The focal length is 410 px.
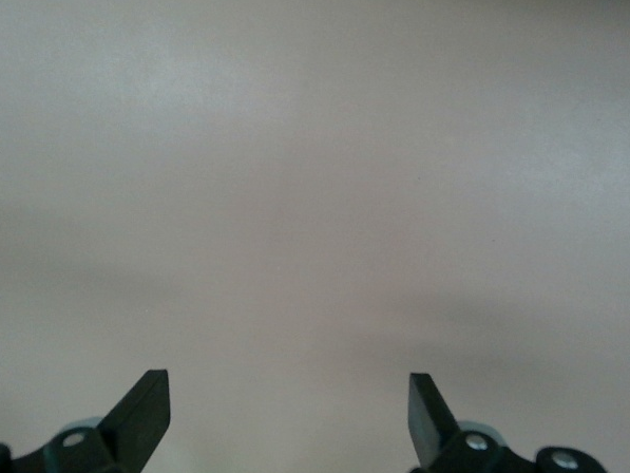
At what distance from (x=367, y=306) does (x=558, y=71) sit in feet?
1.258

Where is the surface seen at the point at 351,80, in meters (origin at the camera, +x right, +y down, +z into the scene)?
(0.047, -0.196, 0.512)

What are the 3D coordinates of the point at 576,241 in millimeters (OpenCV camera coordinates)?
(343, 6, 528)

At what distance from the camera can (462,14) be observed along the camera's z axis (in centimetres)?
49.2

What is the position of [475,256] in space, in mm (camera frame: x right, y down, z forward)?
(213, 26, 538)

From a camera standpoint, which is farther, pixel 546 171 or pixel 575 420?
pixel 575 420

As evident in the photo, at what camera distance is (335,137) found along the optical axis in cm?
52.4

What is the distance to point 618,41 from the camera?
48.8 cm

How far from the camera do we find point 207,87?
20.53 inches

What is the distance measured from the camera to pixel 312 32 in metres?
0.505

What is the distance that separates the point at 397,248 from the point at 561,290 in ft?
0.747

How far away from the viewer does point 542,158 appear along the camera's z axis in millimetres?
515

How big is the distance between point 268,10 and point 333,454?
612 millimetres

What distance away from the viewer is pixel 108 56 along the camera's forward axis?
0.521 meters

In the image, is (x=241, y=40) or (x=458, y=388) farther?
(x=458, y=388)

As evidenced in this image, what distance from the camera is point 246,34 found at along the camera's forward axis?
0.509 meters

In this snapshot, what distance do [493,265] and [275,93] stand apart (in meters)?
0.363

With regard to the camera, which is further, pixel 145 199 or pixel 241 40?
pixel 145 199

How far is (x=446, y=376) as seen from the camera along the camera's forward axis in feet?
1.855

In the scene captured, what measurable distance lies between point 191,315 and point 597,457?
0.606 meters

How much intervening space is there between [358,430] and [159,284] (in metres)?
0.349
